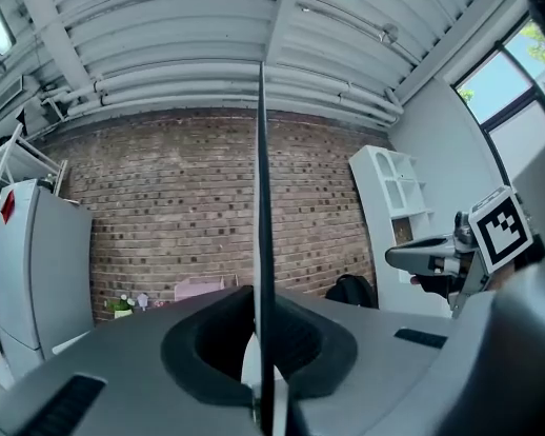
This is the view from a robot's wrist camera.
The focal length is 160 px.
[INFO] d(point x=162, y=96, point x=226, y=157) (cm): 82.7
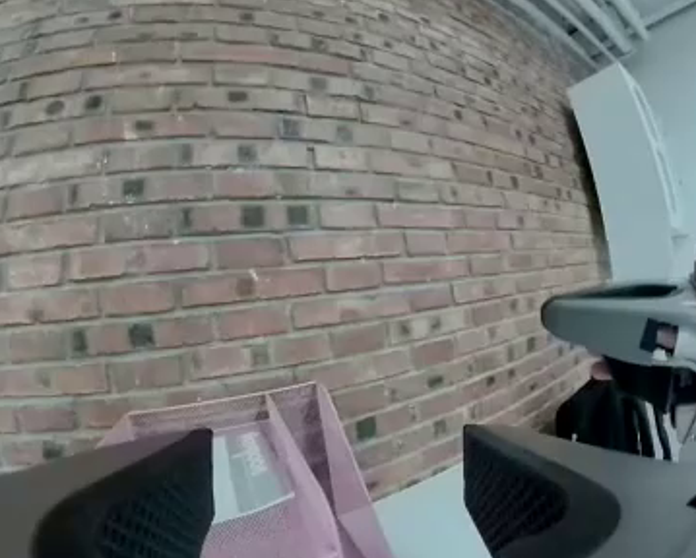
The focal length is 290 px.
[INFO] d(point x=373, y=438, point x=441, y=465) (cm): 21.1
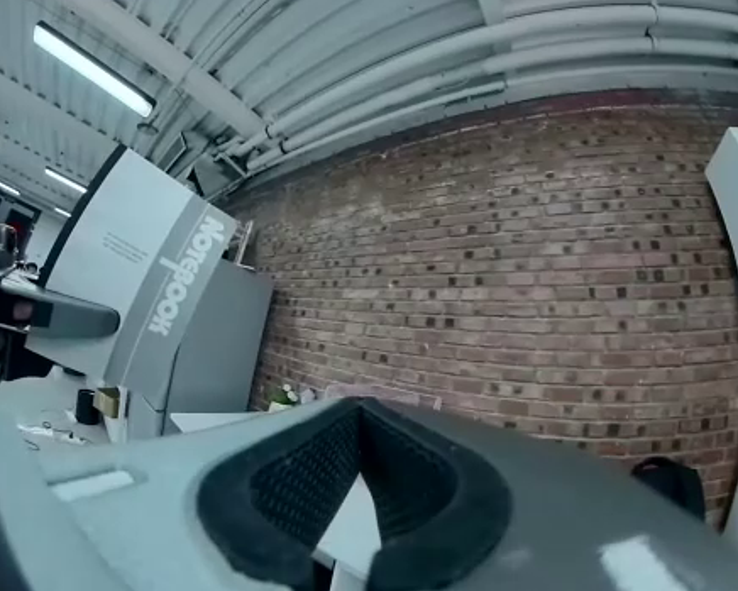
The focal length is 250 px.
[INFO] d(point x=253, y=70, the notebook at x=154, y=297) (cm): 211.0
